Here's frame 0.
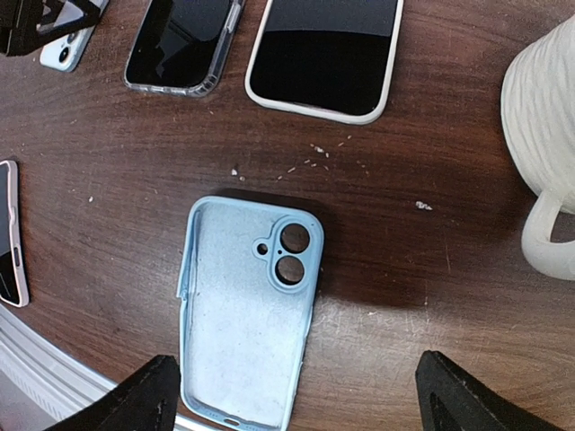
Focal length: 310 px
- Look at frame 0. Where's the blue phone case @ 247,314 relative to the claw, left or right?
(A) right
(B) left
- B
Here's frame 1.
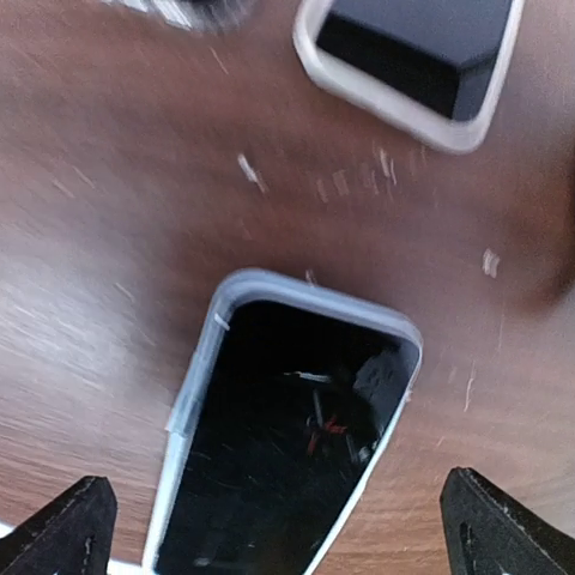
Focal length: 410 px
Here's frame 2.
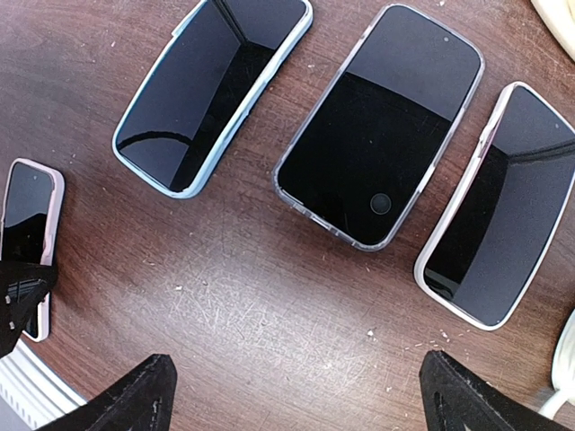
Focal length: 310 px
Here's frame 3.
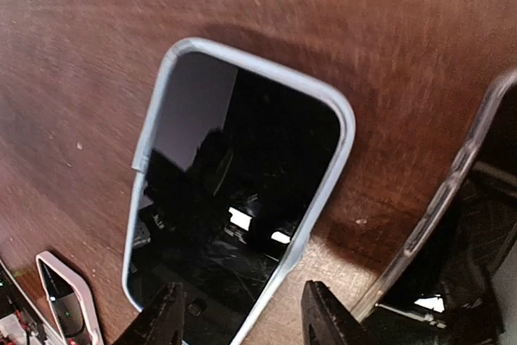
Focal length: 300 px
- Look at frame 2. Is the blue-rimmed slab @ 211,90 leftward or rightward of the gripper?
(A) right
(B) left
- B
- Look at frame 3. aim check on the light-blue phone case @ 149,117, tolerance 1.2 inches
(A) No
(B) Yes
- A
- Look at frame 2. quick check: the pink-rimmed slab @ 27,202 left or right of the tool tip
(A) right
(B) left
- B
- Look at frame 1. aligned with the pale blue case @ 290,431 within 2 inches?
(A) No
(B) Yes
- B
